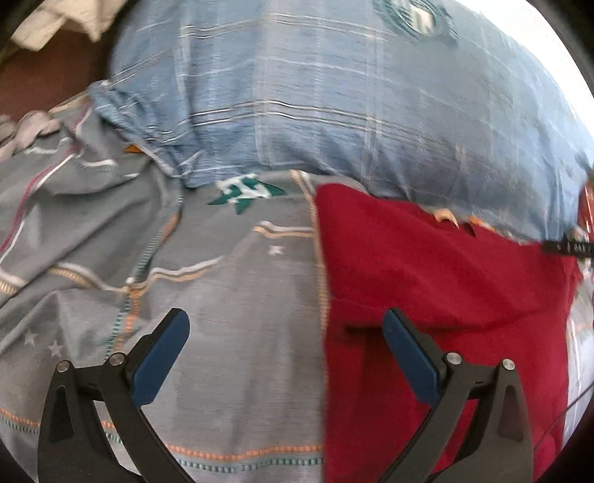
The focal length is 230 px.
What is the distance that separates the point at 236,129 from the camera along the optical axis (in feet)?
0.911

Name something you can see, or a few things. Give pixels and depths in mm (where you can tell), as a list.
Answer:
- blue plaid pillow (315, 93): 252 mm
- red cotton garment (437, 282)

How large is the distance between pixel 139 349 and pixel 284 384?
0.354 feet

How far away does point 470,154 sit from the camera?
256mm

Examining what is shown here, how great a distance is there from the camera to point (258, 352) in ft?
0.507

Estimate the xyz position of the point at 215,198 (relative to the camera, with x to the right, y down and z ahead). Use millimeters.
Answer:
(-100, -63, 307)

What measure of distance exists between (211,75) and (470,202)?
0.464 metres

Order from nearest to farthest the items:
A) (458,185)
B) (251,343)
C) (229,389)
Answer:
(229,389) → (251,343) → (458,185)

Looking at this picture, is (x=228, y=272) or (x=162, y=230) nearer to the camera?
(x=228, y=272)

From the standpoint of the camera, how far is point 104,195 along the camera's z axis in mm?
192

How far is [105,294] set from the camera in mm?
161

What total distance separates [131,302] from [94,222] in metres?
0.094

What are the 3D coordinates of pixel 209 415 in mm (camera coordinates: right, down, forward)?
(-53, 118, 116)

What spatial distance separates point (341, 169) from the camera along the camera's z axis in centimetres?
30.1

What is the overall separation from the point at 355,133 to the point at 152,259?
0.958ft

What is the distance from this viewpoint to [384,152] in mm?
279

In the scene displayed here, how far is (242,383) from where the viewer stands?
0.446ft

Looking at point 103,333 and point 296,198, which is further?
point 296,198
